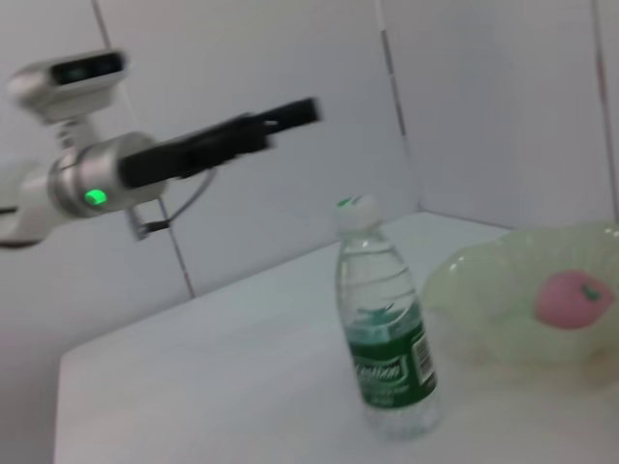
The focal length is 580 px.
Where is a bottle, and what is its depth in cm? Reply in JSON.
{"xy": [379, 308], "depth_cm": 40.8}
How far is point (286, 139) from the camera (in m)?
0.897
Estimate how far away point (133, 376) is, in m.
0.678
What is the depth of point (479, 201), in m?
0.839
